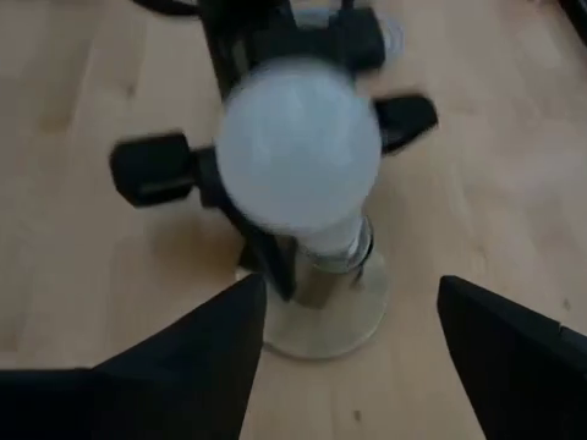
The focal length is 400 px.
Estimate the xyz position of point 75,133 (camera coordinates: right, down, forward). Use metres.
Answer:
(-0.160, -0.063, 0.300)

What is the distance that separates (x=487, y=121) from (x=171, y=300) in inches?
12.10

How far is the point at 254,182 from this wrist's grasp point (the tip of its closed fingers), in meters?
0.047

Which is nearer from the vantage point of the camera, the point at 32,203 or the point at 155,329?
the point at 155,329

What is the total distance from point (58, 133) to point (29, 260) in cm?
10.0

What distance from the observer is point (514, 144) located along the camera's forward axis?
0.344m

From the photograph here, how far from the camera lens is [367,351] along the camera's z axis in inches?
9.69

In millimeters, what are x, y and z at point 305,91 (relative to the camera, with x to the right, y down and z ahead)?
(4, -41, 127)

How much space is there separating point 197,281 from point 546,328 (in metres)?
0.215

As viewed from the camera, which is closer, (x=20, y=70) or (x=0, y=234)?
(x=0, y=234)

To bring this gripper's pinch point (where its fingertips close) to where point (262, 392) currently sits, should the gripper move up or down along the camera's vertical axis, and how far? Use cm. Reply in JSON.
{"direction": "down", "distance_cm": 8.0}

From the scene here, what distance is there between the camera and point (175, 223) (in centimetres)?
27.4

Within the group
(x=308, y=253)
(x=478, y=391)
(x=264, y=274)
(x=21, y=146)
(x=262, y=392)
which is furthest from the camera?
(x=21, y=146)

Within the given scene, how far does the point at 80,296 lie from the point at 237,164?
171 mm

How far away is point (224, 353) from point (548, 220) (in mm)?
321

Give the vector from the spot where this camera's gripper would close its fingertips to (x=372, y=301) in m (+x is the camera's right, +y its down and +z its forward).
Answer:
(0.037, 0.035, 0.154)

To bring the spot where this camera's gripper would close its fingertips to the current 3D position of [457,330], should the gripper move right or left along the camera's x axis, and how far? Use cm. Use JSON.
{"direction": "right", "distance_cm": 2.3}

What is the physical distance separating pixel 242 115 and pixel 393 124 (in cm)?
12.9

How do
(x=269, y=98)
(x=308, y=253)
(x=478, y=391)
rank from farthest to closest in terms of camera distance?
(x=308, y=253)
(x=269, y=98)
(x=478, y=391)

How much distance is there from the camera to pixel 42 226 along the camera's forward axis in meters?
0.263

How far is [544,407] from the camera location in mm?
62

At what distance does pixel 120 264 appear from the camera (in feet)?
0.841

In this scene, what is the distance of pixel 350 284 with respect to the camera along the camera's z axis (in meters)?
0.266

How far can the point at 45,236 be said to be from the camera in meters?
0.260

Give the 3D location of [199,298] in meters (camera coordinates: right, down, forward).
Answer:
(-0.058, 0.049, 0.251)

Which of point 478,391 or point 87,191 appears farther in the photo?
point 87,191

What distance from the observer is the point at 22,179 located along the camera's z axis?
0.911 feet
